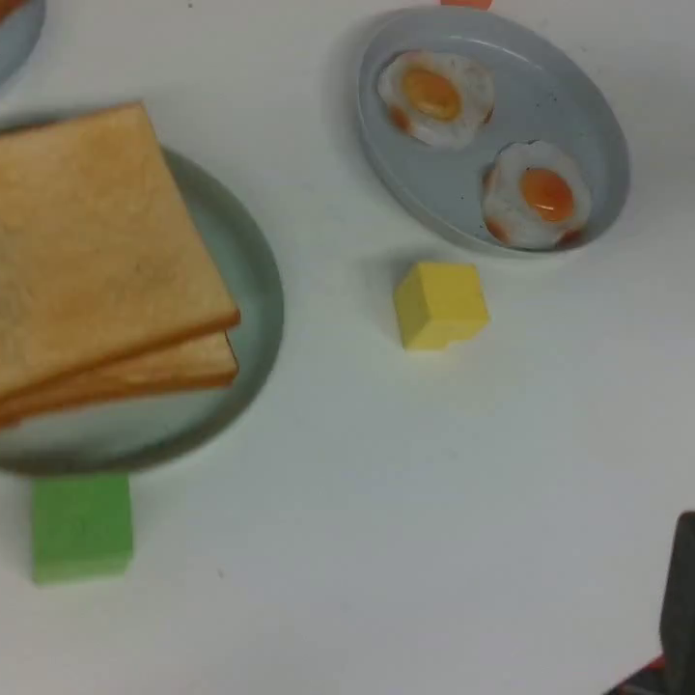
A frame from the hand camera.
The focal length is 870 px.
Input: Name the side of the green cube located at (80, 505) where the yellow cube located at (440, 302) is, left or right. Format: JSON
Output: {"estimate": "right"}
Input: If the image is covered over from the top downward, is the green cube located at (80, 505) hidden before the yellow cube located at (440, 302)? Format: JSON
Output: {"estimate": "no"}
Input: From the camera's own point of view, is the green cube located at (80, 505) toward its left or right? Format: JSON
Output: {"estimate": "left"}
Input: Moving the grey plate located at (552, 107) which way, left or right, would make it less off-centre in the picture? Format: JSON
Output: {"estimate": "left"}
